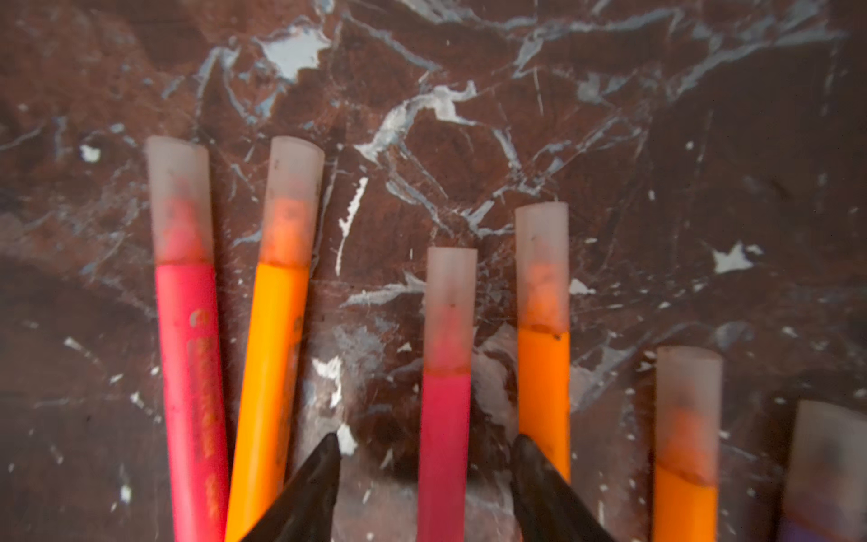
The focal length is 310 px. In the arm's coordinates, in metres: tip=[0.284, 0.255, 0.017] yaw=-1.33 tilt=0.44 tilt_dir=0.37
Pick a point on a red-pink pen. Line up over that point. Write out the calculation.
Red-pink pen: at (443, 446)
Spot straight below the gripper: (418, 447)
Offset right in the picture ≈ 0.007 m
Offset up in the picture ≈ 0.004 m
Picture right, in the arm's axes = (cos(yaw), sin(yaw)) = (cos(-1.33), sin(-1.33)) = (0.238, -0.971)
Picture up, in the arm's axes = (-sin(yaw), cos(yaw)) = (0.971, 0.238)
Move = offset right × picture right + offset up × picture up = 0.007 × (0.238, -0.971) + 0.004 × (0.971, 0.238) = (0.006, -0.006) m
Target = tip + move = (0.284, 0.255) + (0.006, -0.006) = (0.290, 0.249) m
Length of the move = √(0.006² + (-0.006)²) = 0.008 m
Lined up to begin with (within 0.02 m)? 0.008 < 0.02, so yes
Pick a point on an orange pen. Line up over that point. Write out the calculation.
Orange pen: at (272, 352)
Spot straight below the gripper: (418, 447)
Offset right in the picture ≈ -0.044 m
Offset up in the picture ≈ 0.027 m
Picture right, in the arm's axes = (cos(yaw), sin(yaw)) = (cos(-1.33), sin(-1.33)) = (0.238, -0.971)
Picture up, in the arm's axes = (-sin(yaw), cos(yaw)) = (0.971, 0.238)
Move = offset right × picture right + offset up × picture up = -0.044 × (0.238, -0.971) + 0.027 × (0.971, 0.238) = (0.016, 0.049) m
Target = tip + move = (0.284, 0.255) + (0.016, 0.049) = (0.300, 0.304) m
Length of the move = √(0.016² + 0.049²) = 0.052 m
Lined up to begin with (within 0.02 m)? 0.052 ≥ 0.02, so no
